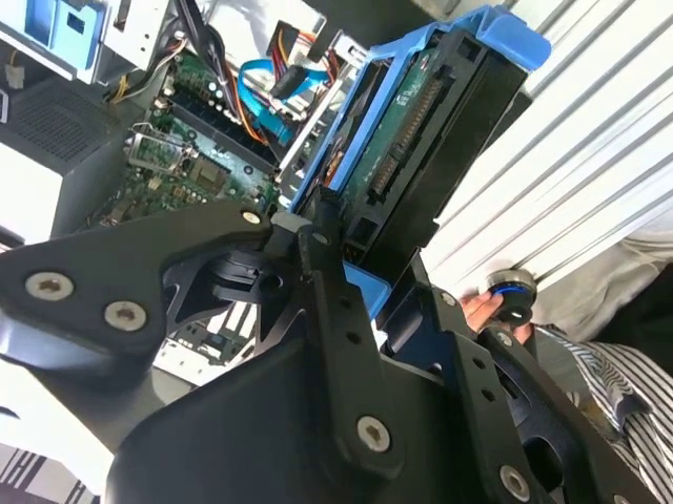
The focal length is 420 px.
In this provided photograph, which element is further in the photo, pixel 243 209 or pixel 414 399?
pixel 243 209

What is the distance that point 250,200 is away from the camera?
525 mm

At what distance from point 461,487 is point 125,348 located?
2.39 inches

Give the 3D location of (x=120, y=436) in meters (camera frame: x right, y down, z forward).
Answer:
(-0.032, 0.028, 0.062)

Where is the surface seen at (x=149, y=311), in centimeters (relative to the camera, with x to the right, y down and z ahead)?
(-3.2, 1.1, 7.2)

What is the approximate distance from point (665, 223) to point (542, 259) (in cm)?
34.0

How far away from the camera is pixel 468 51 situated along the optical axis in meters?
0.115

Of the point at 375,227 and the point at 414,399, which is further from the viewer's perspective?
the point at 375,227

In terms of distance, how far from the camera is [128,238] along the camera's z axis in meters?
0.085

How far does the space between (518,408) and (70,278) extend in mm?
105

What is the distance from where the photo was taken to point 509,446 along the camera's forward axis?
0.076 metres

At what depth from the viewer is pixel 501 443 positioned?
0.076 meters

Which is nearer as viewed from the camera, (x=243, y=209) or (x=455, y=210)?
(x=243, y=209)

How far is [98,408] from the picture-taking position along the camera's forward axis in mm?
64

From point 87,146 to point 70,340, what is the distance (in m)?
0.412

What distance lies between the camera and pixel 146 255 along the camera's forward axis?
83mm

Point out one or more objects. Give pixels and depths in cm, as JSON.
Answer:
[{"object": "flat silver-metal disk", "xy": [514, 296], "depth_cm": 53.7}]

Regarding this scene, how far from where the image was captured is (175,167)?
0.509 m
